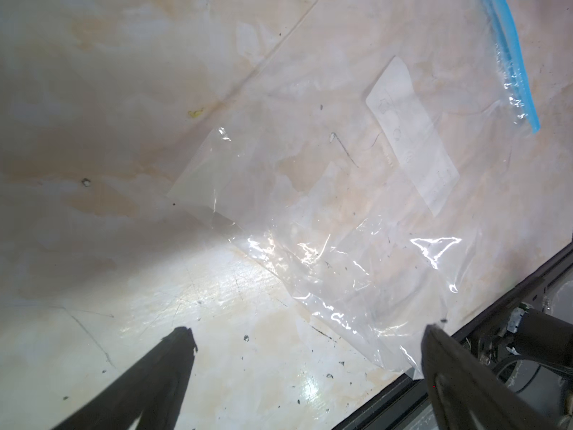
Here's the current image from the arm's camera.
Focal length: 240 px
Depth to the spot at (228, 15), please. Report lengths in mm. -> 131 mm
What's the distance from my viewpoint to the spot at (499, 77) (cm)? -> 24.3 cm
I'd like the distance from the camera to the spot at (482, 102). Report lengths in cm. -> 23.8 cm
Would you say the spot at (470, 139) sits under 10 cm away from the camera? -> no
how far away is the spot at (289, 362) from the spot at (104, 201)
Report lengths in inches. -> 6.1 in
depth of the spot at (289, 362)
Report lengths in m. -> 0.186 m
